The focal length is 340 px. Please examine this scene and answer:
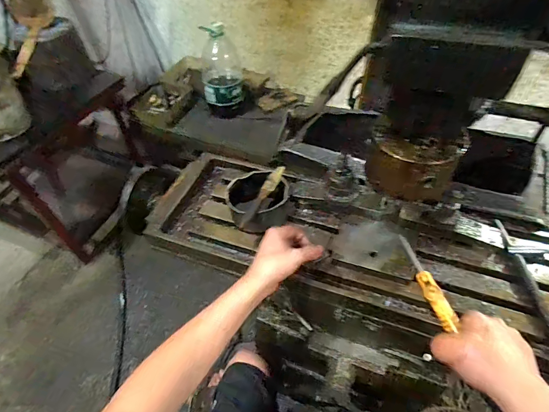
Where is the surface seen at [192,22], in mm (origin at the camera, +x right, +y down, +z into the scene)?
(-422, -937, 1800)

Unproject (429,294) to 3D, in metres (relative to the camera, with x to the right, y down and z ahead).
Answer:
(0.187, 0.108, 0.405)

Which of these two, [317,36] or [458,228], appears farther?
[317,36]

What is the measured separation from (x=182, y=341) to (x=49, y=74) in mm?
1411

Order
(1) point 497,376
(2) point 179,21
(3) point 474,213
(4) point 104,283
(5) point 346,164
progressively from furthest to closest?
(2) point 179,21
(4) point 104,283
(3) point 474,213
(5) point 346,164
(1) point 497,376

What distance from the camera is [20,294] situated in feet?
4.972

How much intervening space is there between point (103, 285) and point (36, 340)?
1.109ft

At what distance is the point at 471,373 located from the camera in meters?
0.328

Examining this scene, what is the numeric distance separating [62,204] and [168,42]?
1099mm

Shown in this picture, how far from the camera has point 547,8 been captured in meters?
0.279

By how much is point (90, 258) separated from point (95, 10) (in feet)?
4.189

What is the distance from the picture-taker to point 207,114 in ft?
5.306

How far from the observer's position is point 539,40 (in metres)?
0.292

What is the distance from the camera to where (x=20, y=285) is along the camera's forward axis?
5.029ft

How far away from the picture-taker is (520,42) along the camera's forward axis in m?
0.299

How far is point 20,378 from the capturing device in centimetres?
133.6

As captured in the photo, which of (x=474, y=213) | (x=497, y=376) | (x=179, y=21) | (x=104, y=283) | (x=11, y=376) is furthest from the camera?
(x=179, y=21)

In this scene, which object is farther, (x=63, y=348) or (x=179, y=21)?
(x=179, y=21)

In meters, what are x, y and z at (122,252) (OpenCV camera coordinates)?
(-0.763, 0.237, 1.698)

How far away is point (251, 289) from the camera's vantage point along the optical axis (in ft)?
1.395

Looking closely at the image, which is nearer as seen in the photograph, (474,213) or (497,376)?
(497,376)

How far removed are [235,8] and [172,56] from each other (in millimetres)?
539

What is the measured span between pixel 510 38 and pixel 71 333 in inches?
69.03
